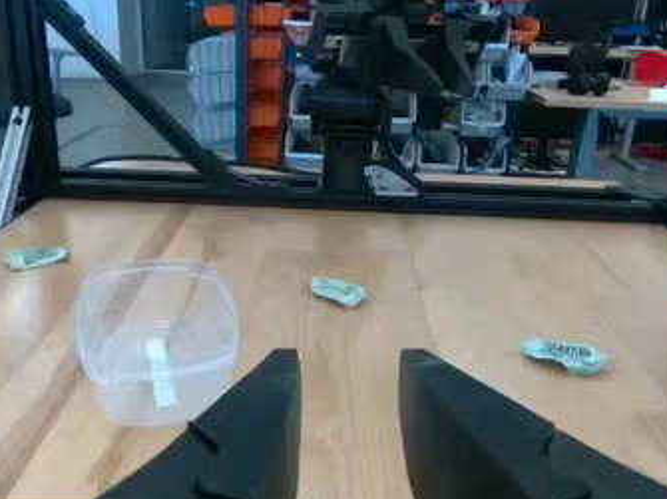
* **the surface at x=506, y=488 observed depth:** 66 mm
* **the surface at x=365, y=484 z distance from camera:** 329 mm
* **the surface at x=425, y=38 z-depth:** 581 mm
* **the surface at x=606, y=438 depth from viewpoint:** 376 mm
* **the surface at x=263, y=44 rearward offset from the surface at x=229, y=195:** 2310 mm
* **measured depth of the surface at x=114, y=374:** 361 mm
